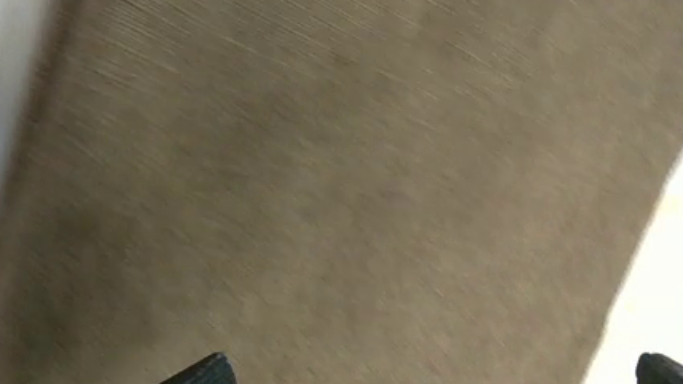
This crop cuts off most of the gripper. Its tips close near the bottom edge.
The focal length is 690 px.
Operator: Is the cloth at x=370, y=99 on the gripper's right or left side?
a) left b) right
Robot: a
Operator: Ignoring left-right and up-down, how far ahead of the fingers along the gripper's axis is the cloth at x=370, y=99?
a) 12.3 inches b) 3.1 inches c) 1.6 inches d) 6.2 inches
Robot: b
